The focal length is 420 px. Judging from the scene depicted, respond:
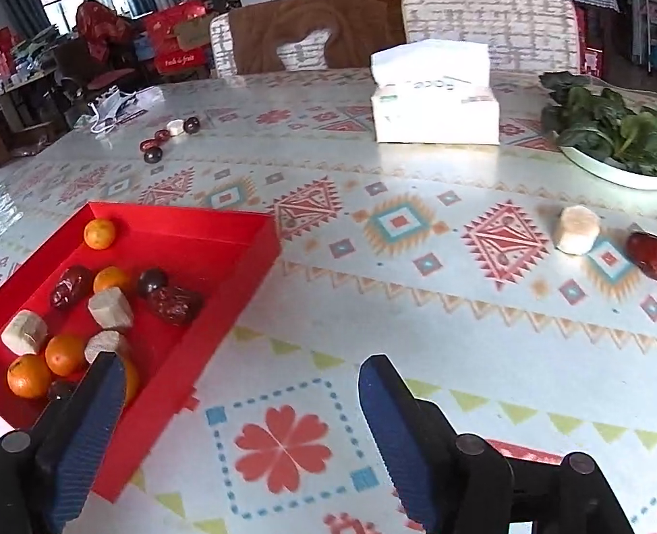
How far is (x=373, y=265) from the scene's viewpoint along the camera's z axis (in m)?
0.313

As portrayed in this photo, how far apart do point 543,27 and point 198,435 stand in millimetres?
960

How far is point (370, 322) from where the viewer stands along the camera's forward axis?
27.3 cm

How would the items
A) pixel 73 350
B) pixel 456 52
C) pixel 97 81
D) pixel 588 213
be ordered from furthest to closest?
pixel 97 81
pixel 456 52
pixel 588 213
pixel 73 350

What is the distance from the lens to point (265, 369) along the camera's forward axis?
0.256 meters

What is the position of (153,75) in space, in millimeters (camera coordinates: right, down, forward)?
(-1478, -1699, 3130)

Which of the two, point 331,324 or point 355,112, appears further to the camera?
point 355,112

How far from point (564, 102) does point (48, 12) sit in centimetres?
633.3

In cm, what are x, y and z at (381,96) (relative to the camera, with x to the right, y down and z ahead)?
(6.3, -18.1, 41.9)

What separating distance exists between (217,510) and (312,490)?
5.1 centimetres

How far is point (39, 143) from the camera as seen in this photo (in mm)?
3104

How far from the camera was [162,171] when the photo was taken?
19.56 inches

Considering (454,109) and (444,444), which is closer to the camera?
(444,444)

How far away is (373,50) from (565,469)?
3.121 ft

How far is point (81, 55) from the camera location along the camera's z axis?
108.77 inches

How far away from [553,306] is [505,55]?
0.743m

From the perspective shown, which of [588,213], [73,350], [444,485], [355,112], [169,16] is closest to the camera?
[444,485]

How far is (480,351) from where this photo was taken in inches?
9.55

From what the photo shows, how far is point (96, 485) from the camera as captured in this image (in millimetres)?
174

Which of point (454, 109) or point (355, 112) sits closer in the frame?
point (454, 109)

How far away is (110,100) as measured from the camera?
2.572ft

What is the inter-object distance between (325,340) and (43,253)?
0.982 ft

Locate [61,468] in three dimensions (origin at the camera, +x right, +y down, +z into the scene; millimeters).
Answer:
(-49, 41, 61)
